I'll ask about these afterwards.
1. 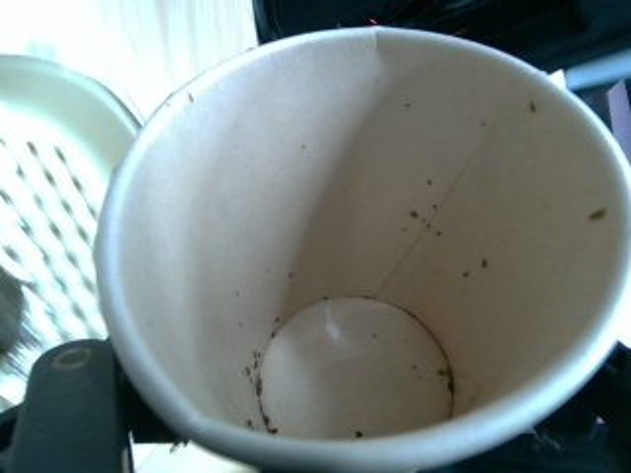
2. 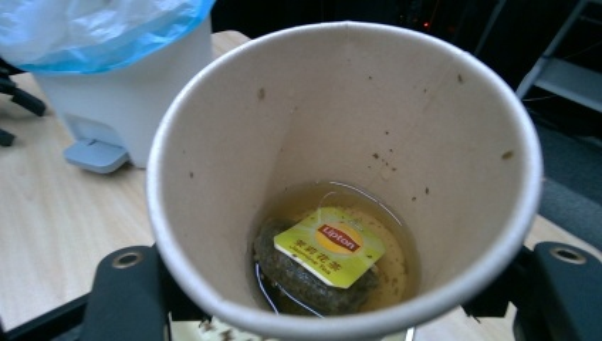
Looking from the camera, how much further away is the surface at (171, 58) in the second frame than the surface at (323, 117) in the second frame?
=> 0.19 m
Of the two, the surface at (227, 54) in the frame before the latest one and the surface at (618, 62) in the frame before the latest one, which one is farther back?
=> The surface at (618, 62) in the frame before the latest one
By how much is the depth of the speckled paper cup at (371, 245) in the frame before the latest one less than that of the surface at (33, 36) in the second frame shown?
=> 0.11 m
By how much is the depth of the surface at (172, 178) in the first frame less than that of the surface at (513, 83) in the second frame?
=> 1.67 m
